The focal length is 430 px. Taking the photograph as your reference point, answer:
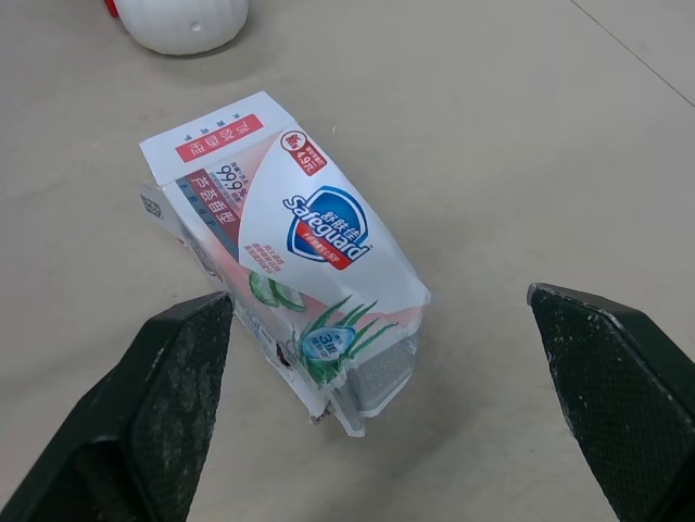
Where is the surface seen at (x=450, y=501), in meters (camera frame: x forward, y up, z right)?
(0.126, -0.071, 0.030)

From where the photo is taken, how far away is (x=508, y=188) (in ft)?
0.61

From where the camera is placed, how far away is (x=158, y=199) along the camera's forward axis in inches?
6.34

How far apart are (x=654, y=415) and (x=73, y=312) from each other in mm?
168

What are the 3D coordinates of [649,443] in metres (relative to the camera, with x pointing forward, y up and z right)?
(0.062, -0.027, 0.044)

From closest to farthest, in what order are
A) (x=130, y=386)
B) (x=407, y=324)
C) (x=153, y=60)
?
(x=130, y=386) → (x=407, y=324) → (x=153, y=60)

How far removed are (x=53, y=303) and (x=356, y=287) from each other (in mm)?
111

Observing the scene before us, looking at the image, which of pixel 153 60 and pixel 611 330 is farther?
pixel 153 60

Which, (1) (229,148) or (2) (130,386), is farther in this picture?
(1) (229,148)

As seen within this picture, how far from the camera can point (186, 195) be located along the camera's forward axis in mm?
140

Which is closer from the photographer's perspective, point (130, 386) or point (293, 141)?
point (130, 386)

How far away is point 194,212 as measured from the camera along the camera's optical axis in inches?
5.40

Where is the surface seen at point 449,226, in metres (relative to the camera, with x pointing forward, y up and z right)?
(0.175, 0.014, 0.041)

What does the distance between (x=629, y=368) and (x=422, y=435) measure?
3.19 inches

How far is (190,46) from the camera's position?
216 mm

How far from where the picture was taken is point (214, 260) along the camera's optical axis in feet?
0.43

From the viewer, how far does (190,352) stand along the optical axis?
0.244 feet

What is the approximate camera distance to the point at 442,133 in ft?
0.67

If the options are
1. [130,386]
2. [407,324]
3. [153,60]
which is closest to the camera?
[130,386]

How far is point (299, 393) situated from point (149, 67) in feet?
0.61

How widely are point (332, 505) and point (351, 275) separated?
2.63 inches

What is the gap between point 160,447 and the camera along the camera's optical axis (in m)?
0.06

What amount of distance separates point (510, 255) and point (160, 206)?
138 mm
